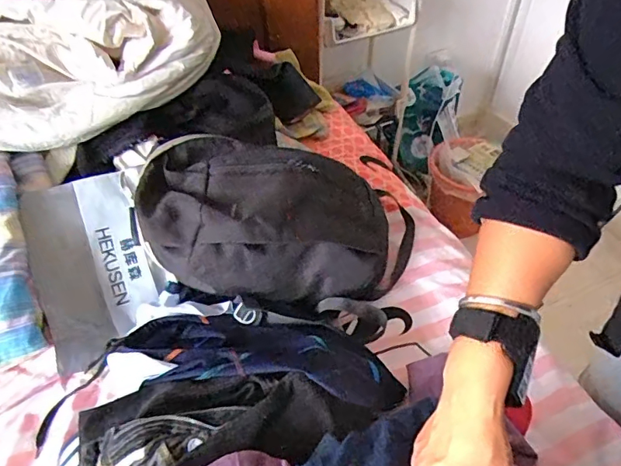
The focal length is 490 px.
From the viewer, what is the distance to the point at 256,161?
2.242ft

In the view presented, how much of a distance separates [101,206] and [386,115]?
91.5 centimetres

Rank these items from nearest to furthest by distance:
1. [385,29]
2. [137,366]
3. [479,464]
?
1. [479,464]
2. [137,366]
3. [385,29]

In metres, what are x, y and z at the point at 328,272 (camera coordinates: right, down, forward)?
(0.024, 0.051, 0.640)

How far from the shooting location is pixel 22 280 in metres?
0.59

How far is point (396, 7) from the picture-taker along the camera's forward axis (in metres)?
1.25

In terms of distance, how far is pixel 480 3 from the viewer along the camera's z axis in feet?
4.87

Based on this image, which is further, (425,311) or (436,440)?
(425,311)

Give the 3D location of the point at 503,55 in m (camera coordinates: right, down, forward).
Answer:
(0.676, -0.622, 1.742)

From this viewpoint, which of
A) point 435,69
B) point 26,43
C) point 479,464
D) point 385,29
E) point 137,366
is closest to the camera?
point 479,464

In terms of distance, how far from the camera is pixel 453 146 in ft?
4.92

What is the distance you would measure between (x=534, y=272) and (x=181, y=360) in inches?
14.58

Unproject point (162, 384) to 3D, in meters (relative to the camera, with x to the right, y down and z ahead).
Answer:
(-0.156, 0.159, 0.508)

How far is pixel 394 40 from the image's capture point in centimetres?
135.5

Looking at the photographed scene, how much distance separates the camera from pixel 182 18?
0.74 meters

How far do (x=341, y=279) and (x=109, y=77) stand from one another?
0.46 metres

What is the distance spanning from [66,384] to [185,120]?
438 mm

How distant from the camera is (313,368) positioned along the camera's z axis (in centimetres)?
51.4

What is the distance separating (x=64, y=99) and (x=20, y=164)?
0.11m

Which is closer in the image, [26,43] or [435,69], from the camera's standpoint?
[26,43]

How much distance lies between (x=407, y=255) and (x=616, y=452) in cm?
34.7

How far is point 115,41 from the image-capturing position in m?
0.73

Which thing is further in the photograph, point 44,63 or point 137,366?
point 44,63
